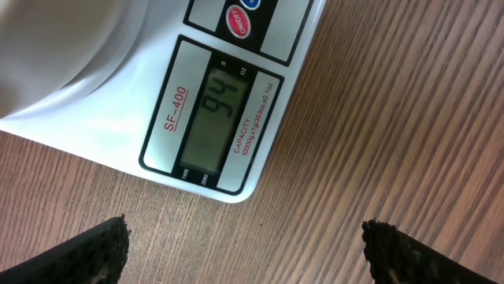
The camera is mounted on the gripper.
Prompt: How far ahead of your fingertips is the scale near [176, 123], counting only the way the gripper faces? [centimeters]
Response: 4.8 cm

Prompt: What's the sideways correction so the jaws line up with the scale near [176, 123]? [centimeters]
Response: 3.8 cm to the left

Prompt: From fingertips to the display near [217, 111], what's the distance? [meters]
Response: 0.062 m

